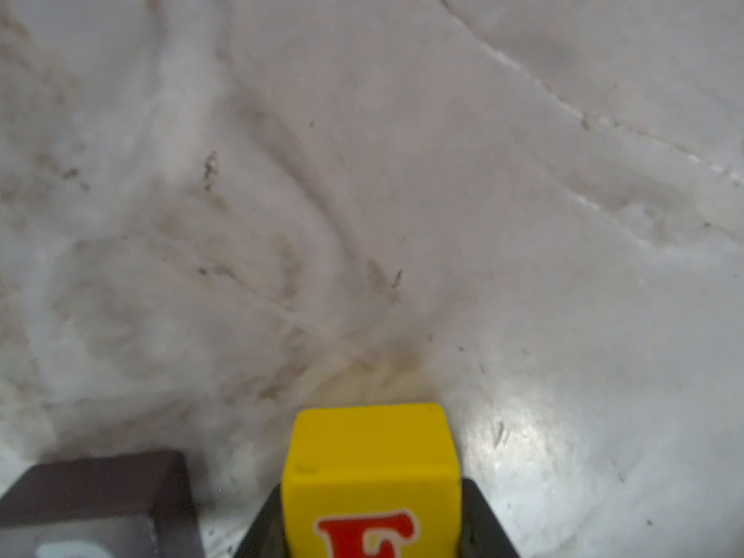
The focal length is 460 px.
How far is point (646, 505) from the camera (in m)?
0.100
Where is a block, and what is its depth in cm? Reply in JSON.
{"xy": [370, 478], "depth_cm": 7.5}
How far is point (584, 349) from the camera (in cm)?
9.1
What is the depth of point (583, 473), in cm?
9.8
